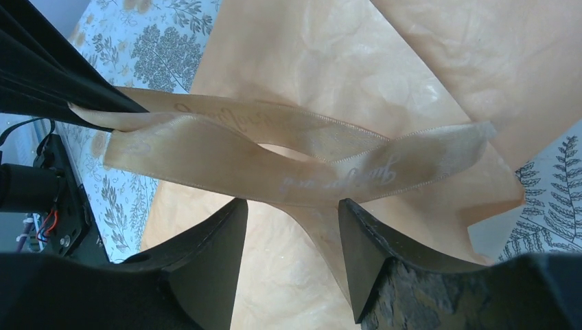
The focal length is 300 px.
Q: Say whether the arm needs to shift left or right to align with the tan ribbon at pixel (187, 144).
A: Left.
